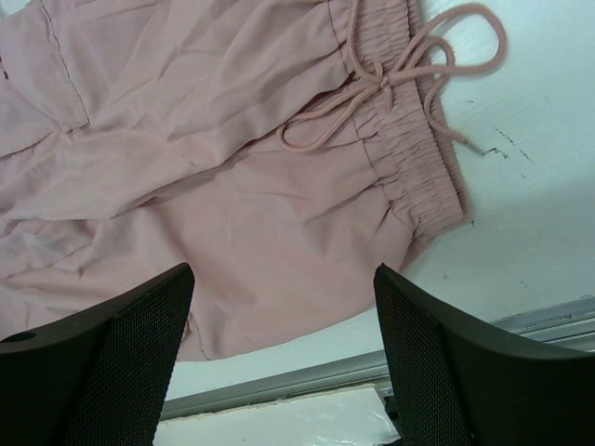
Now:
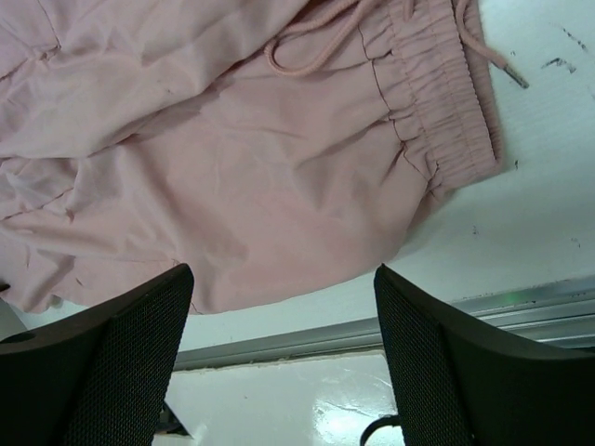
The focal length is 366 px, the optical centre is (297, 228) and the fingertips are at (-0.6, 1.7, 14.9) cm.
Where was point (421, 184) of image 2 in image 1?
[407, 234]
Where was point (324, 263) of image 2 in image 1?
[328, 304]
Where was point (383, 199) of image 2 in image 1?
[377, 247]
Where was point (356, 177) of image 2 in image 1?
[354, 230]
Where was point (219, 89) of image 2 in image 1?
[235, 161]
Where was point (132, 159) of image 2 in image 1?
[151, 219]
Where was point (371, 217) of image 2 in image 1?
[368, 262]
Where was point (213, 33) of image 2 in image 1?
[236, 120]
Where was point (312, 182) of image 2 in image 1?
[318, 235]
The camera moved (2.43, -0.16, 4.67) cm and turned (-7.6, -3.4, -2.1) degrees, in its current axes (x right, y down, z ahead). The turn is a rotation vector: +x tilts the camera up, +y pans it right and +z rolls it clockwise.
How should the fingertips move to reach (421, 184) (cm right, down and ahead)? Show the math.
Match in image 1: (407, 234)
Lens distortion: small
With the camera's turn undone = (407, 234) rotated by (7.6, 3.4, 2.1) degrees = (433, 189)
Disparity in x = 433 − 421 = 12 px
Pixels from centre = 433 − 297 = 136 px
Depth = (focal length × move right − pixels from centre × move ahead) ÷ disparity = (366 × 2.43 − 136 × 4.67) ÷ 12 = (889.38 − 635.12) ÷ 12 = 254.26 ÷ 12 = 21.2 cm
Right of the camera = (x − centre x) × depth ÷ focal length = (421 − 297) × 21.2 ÷ 366 = 7.2 cm
Down from the camera = (y − centre y) × depth ÷ focal length = (184 − 228) × 21.2 ÷ 366 = -2.5 cm
From the fingertips = (right, down, depth) − fingertips = (7.2, -2.5, 21.2) − (-0.6, 1.7, 14.9) = (7.8, -4.2, 6.3) cm
Between the fingers? no
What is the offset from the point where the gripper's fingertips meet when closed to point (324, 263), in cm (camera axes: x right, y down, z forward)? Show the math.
Match in image 1: (328, 304)
Lens distortion: small
With the camera's turn undone = (328, 304) rotated by (7.6, 3.4, 2.1) degrees = (347, 256)
Disparity in x = 347 − 324 = 23 px
Pixels from centre = 347 − 297 = 50 px
Depth = (focal length × move right − pixels from centre × move ahead) ÷ disparity = (366 × 2.43 − 50 × 4.67) ÷ 23 = (889.38 − 233.5) ÷ 23 = 655.88 ÷ 23 = 28.5 cm
Right of the camera = (x − centre x) × depth ÷ focal length = (324 − 297) × 28.5 ÷ 366 = 2.1 cm
Down from the camera = (y − centre y) × depth ÷ focal length = (263 − 228) × 28.5 ÷ 366 = 2.7 cm
From the fingertips = (right, down, depth) − fingertips = (2.1, 2.7, 28.5) − (-0.6, 1.7, 14.9) = (2.7, 1.0, 13.6) cm
Between the fingers? no
